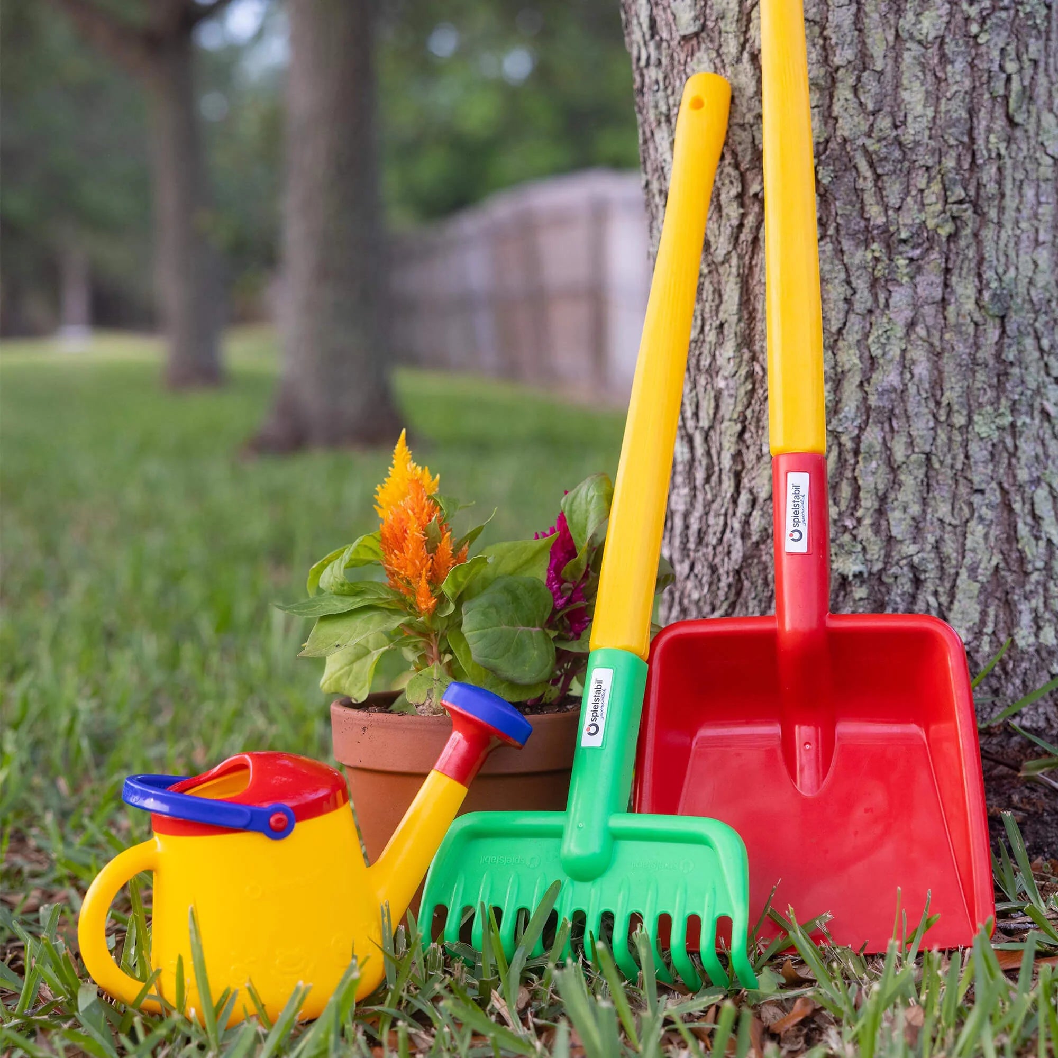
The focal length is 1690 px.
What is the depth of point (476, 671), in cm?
101.2
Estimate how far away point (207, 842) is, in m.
0.894
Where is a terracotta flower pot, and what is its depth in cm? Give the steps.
Location: (416, 751)
Endpoints: (335, 757), (570, 766)
Apparent size = √((570 − 335)² + (766 − 757)²) = 235 px
True size ≈ 14.0 cm
Distance from the camera = focal length × true size / apparent size = 1690 × 14.0 / 235 = 100.7 cm
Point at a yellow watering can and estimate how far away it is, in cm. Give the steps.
Location: (280, 869)
Endpoints: (90, 968), (528, 736)
Apparent size = √((528 − 90)² + (968 − 736)²) = 496 px
True size ≈ 26.6 cm
Distance from the camera = focal length × true size / apparent size = 1690 × 26.6 / 496 = 90.6 cm
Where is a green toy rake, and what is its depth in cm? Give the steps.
Location: (617, 677)
Endpoints: (566, 950), (699, 74)
Apparent size = √((699 − 566)² + (950 − 74)²) = 886 px
True size ≈ 50.6 cm
Distance from the camera = focal length × true size / apparent size = 1690 × 50.6 / 886 = 96.5 cm
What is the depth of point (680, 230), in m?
1.055
